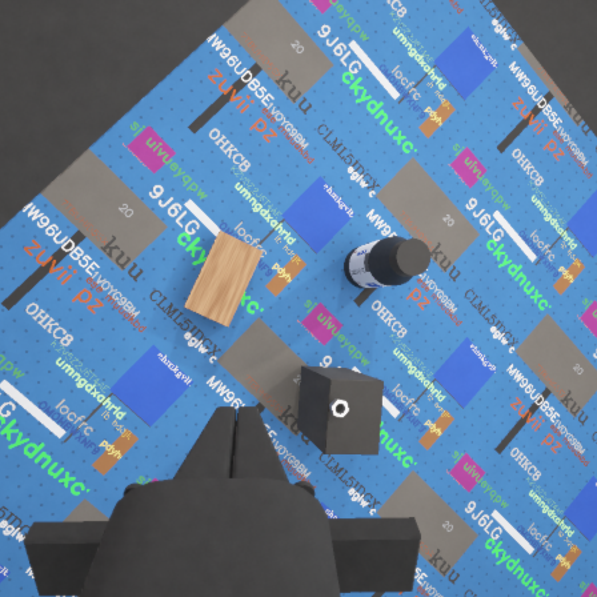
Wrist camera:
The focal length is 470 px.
What planar move lines the claw up with the spot at column 80, row 491, no forward motion (cm)?
left 15.8 centimetres, then down 21.9 centimetres

What's the remaining forward stroke to the bottle (cm)?
roughly 24.6 centimetres

my fingertips and the nut: how far apart (cm)?
roughly 23.7 centimetres

